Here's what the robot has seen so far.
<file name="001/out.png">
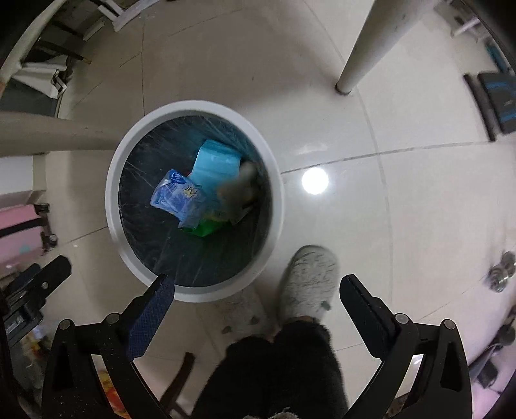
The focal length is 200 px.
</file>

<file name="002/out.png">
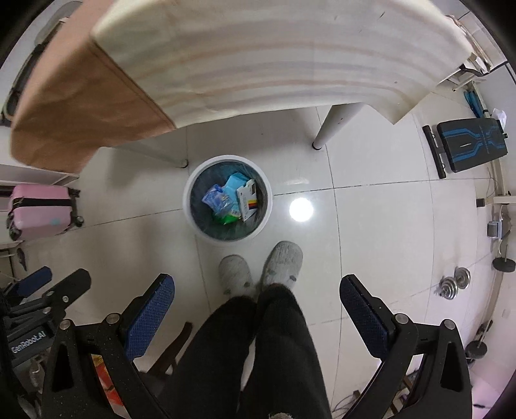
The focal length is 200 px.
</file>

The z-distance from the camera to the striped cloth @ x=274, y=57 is 0.18 metres.
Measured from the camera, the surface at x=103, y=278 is 0.82 metres away.
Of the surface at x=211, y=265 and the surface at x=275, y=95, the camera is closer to the surface at x=275, y=95.
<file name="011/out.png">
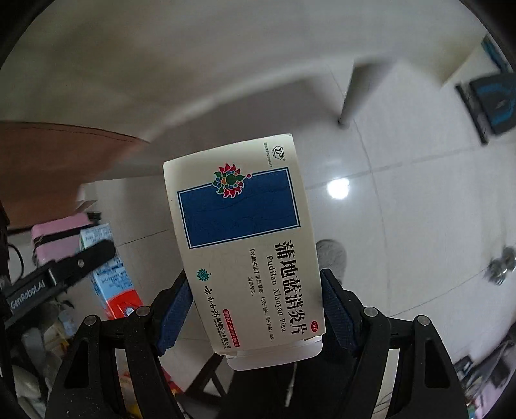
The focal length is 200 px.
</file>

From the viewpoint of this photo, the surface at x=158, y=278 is 0.84 metres away.
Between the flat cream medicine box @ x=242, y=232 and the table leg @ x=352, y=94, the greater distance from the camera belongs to the table leg.
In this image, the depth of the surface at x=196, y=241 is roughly 0.10 metres.
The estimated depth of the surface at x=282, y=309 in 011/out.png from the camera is 0.10 metres.
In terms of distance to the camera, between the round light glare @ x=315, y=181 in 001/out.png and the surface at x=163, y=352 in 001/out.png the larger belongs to the surface at x=163, y=352 in 001/out.png.
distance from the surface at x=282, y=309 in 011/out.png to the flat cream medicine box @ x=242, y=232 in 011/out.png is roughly 0.05 metres
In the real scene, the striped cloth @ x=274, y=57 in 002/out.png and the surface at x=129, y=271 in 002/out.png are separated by 1.00 metres, point to point.
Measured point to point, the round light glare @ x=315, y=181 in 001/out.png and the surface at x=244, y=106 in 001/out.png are 0.18 metres apart.
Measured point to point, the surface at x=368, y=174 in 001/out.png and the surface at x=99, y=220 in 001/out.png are 0.63 metres apart.
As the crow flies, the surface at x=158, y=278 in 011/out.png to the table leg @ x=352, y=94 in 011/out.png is 1.01 metres.
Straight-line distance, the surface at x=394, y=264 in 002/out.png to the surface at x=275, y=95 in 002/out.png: 0.88 metres.
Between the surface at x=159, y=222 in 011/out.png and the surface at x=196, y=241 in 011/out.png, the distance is 0.79 metres.
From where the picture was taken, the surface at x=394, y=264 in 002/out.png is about 0.74 metres away.
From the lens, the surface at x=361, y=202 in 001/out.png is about 0.32 metres away.
